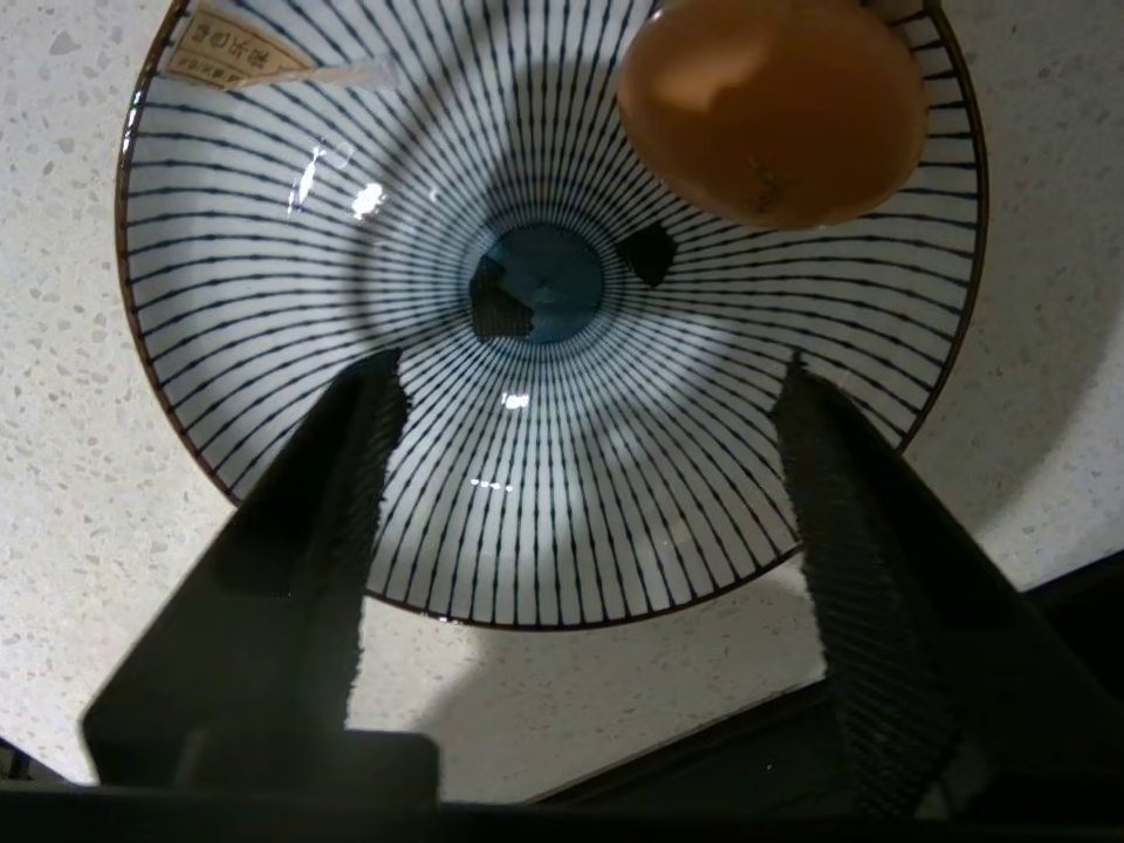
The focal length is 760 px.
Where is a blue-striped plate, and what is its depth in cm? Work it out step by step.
Position in the image: (292, 268)
Endpoints: (129, 314), (971, 314)
Size in pixels = 971 - 129 = 842 px
Actual size ~ 19.1 cm
Depth = focal length * actual size / size in pixels = 760 * 19.1 / 842 = 17.2 cm
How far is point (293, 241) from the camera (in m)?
0.171
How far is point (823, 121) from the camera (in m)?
0.136
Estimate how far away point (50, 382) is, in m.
0.203
